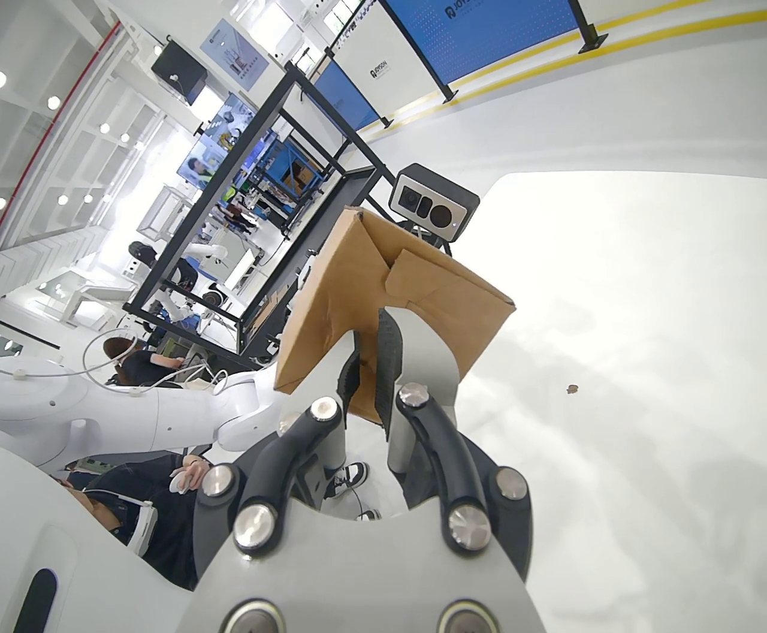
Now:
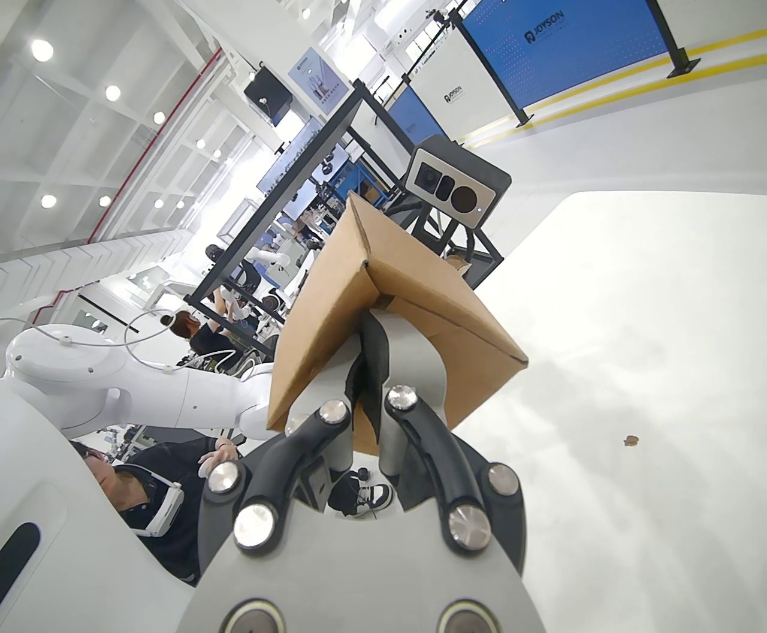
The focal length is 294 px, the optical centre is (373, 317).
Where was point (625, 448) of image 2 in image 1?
[568, 396]
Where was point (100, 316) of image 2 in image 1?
[13, 335]
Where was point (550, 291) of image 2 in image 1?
[495, 268]
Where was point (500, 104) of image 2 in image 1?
[425, 80]
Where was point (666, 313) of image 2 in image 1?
[590, 280]
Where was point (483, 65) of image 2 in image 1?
[409, 39]
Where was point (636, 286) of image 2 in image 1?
[565, 259]
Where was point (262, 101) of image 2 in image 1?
[173, 77]
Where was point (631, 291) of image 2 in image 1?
[561, 263]
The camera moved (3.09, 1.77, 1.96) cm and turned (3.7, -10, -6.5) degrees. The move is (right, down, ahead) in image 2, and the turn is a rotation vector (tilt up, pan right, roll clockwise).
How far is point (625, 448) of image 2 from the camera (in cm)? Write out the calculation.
Match in image 1: (568, 396)
Lens distortion: too large to triangulate
Depth by eye ≈ 29.1 cm
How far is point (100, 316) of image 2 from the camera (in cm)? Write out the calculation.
Match in image 1: (13, 335)
Lens distortion: too large to triangulate
Depth by eye ≈ 425.4 cm
